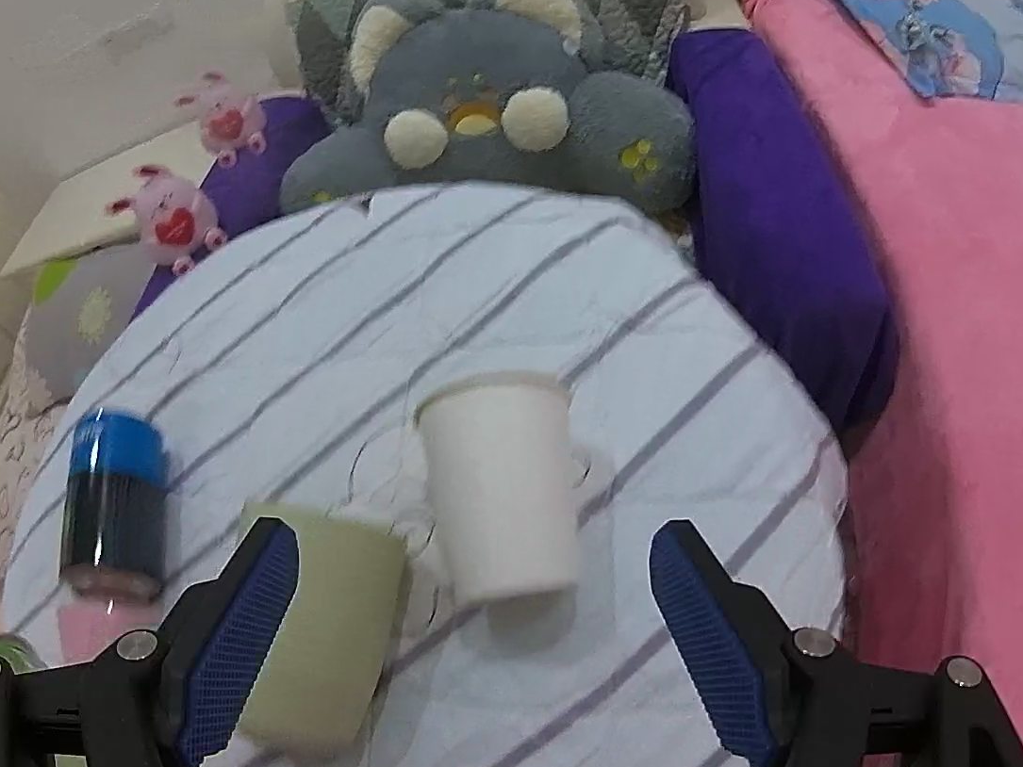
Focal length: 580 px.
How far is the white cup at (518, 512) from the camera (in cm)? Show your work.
Real size ≈ 8.9 cm
Endpoints: (495, 373), (532, 594)
Size in pixels = √((532 − 495)² + (594 − 373)²) = 224 px
Depth = focal length × real size ÷ size in pixels = 580 × 8.9 ÷ 224 = 23.0 cm
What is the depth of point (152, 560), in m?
0.294
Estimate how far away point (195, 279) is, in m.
0.452
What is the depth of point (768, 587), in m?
0.219
